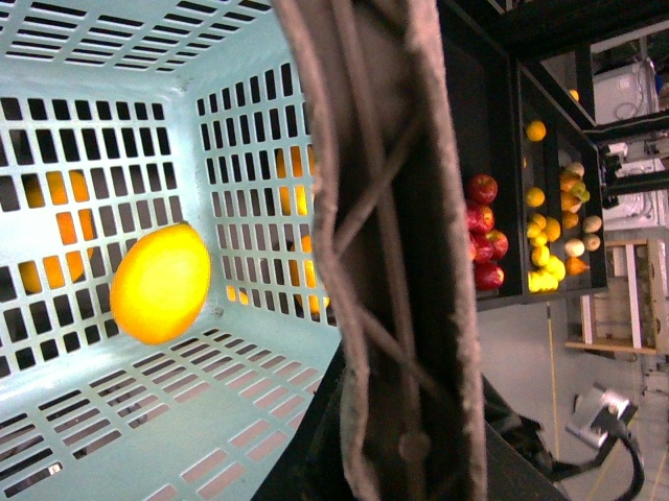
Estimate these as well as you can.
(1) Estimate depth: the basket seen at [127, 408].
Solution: ~0.264m
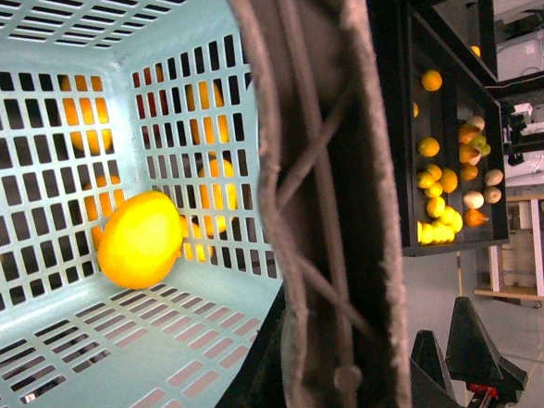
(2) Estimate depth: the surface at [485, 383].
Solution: ~0.280m
